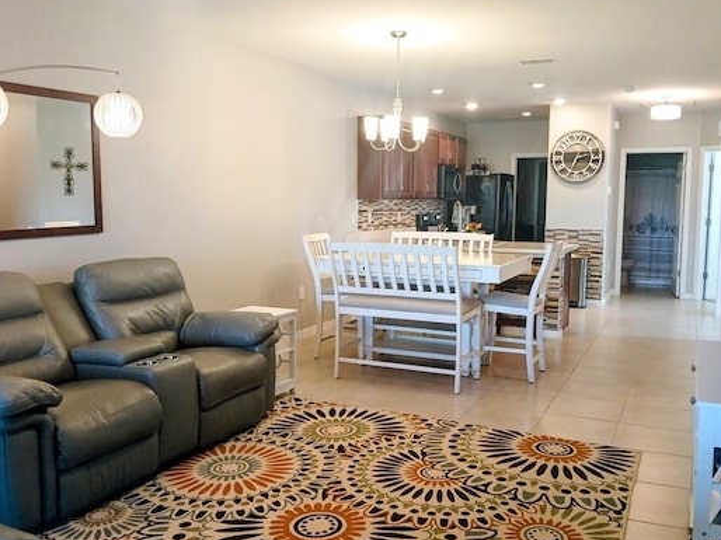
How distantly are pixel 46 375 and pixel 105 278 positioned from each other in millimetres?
666

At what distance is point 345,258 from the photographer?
4.61 m

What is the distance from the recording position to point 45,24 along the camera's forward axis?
3.54 metres

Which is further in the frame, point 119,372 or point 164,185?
point 164,185

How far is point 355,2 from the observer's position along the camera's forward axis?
3.72 meters

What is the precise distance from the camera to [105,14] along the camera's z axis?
3874 mm

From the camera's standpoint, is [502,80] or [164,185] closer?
[164,185]

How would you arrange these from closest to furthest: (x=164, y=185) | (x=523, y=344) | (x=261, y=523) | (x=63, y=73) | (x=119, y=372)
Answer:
(x=261, y=523)
(x=119, y=372)
(x=63, y=73)
(x=164, y=185)
(x=523, y=344)

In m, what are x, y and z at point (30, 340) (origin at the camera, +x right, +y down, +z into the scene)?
(-1.50, 0.32, 3.00)

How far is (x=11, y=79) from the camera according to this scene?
3.39 m

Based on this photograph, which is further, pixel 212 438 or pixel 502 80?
pixel 502 80

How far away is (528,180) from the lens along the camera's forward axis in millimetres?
9252

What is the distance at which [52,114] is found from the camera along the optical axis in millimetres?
3593

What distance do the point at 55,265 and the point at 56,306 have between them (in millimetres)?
466

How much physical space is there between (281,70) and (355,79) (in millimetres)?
1021

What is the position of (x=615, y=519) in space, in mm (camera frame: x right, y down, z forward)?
(1032, 1012, 2537)

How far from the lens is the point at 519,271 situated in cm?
471

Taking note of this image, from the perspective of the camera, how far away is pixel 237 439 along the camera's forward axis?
11.4 ft

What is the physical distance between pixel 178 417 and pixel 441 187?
5801 mm

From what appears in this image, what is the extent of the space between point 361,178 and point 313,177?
2.84 ft

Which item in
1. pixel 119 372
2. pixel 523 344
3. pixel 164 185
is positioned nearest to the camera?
pixel 119 372

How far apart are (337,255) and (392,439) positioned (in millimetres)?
1584

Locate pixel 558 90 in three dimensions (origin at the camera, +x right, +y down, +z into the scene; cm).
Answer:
(208, -188, 661)
